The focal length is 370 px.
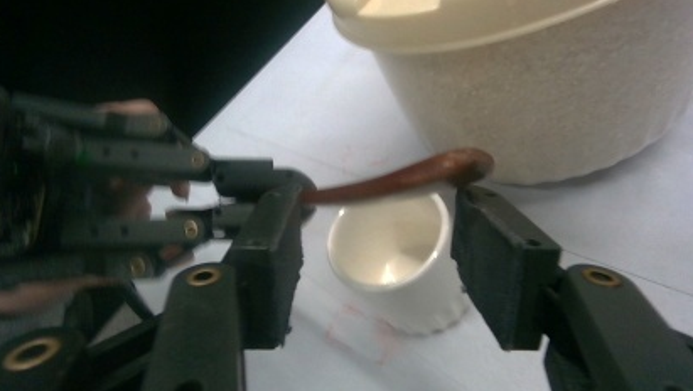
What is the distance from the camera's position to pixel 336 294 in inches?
10.06

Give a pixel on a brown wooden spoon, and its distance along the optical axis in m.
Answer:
(393,182), 0.090 m

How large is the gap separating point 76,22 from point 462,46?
3.141ft

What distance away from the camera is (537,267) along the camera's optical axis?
0.07m

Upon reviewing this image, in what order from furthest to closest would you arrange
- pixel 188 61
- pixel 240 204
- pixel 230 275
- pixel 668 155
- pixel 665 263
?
1. pixel 188 61
2. pixel 668 155
3. pixel 665 263
4. pixel 240 204
5. pixel 230 275

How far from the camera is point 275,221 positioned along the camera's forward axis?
3.22 inches

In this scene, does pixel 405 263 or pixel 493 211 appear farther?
pixel 405 263

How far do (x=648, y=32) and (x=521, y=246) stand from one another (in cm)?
12.9

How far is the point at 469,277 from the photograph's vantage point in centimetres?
9.1

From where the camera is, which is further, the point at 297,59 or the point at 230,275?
the point at 297,59

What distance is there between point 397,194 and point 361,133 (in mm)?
262

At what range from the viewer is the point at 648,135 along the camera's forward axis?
0.611 feet

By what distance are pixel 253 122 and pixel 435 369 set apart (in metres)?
0.36

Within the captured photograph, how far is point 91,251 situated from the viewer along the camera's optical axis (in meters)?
0.13

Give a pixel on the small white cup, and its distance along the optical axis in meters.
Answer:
[395,260], 0.238 meters

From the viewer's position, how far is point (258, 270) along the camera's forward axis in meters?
0.07

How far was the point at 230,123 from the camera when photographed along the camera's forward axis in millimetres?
480

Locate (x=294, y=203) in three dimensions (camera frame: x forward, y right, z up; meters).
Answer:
(0.092, -0.013, -0.002)

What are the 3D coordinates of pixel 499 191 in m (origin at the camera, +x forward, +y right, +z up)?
(0.243, 0.102, 0.003)
